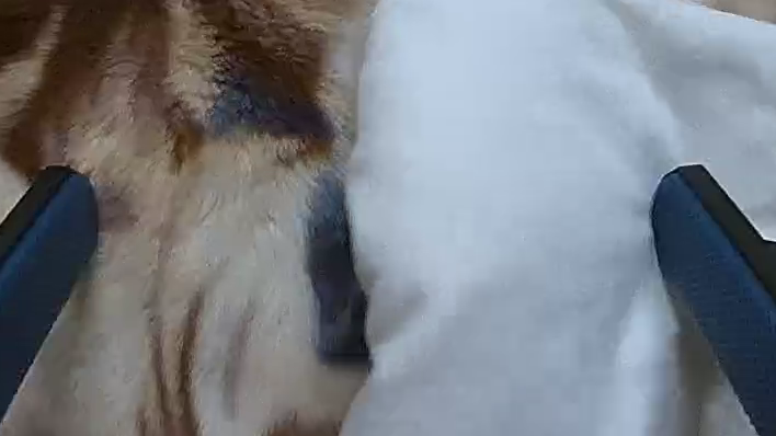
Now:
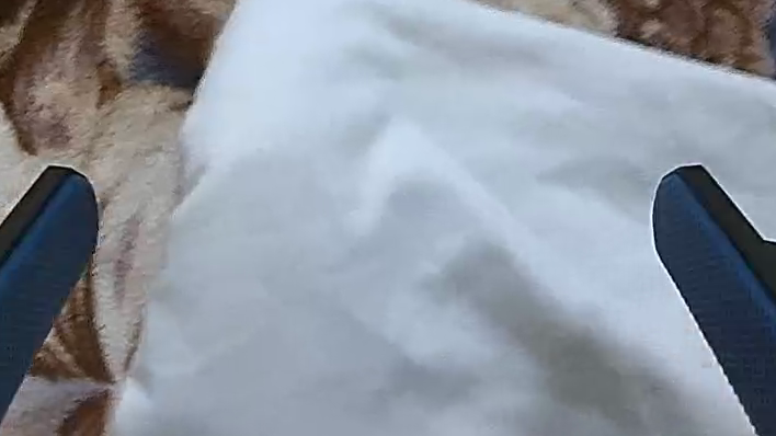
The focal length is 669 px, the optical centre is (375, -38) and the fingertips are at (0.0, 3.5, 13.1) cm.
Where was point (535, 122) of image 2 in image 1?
[736, 142]
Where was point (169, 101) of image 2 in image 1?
[271, 153]
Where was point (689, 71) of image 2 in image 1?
out of view
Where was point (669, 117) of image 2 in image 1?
out of view
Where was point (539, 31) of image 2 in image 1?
[728, 23]
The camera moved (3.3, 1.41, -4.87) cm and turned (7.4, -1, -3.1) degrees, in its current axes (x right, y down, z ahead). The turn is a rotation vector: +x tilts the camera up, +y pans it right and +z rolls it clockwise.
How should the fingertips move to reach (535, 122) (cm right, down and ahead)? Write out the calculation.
Same point in image 1: (736, 142)
Lens distortion: too large to triangulate
Estimated depth ≈ 14.6 cm
Right of the camera ≈ 3.6 cm
Down from the camera ≈ 3.6 cm
Offset = (right, down, depth) - fingertips = (3.6, 3.6, 14.6) - (0.0, 3.5, 13.1) = (3.6, 0.1, 1.5) cm
Would closing now pinch that exact spot? maybe
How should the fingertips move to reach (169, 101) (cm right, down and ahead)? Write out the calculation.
Same point in image 1: (271, 153)
Lens distortion: small
With the camera's turn undone = (271, 153) rotated by (-7.4, 1, 3.1) degrees = (265, 244)
Disparity in y = 244 - 101 = 143 px
Pixels from centre = 244 - (-38) = 282 px
Depth = (focal length × move down - pixels from centre × move ahead) / disparity = (669 × 1.41 - 282 × (-4.87)) / 143 = (943.29 - (-1373.34)) / 143 = 2316.63 / 143 = 16.2 cm
Right of the camera ≈ -5.2 cm
Down from the camera ≈ 3.5 cm
Offset = (right, down, depth) - fingertips = (-5.2, 3.5, 16.2) - (0.0, 3.5, 13.1) = (-5.2, 0.0, 3.1) cm
Would closing now pinch that exact spot? no
